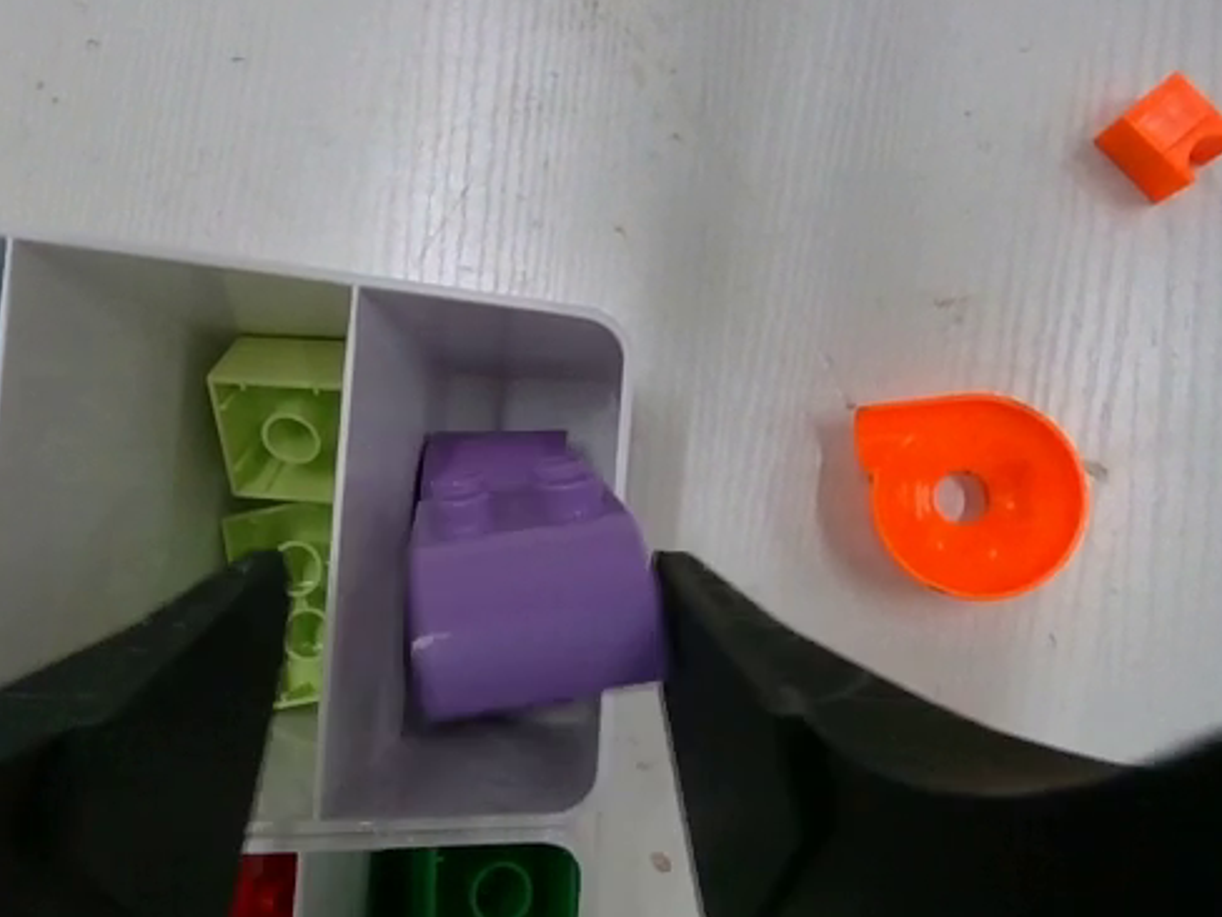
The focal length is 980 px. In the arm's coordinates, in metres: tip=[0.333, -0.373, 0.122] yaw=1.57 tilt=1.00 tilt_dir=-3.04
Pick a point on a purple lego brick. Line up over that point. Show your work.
Purple lego brick: at (534, 602)
Spot straight below the gripper: (462, 571)
Gap right in the picture ≈ 0.013 m
Gap up in the picture ≈ -0.004 m
Picture right, in the arm's axes = (cos(yaw), sin(yaw)) = (cos(1.57), sin(1.57)) = (0.001, 1.000)
Picture up, in the arm's axes = (-sin(yaw), cos(yaw)) = (-1.000, 0.001)
Move = gap right · picture right + gap up · picture up = 0.013 · (0.001, 1.000) + (-0.004) · (-1.000, 0.001) = (0.004, 0.013) m
Target = tip + move = (0.333, -0.373) + (0.004, 0.013) = (0.337, -0.360) m
Distance to move = √(0.004² + 0.013²) = 0.014 m
Lined up to begin with (within 0.02 m)? 0.014 < 0.02, so yes
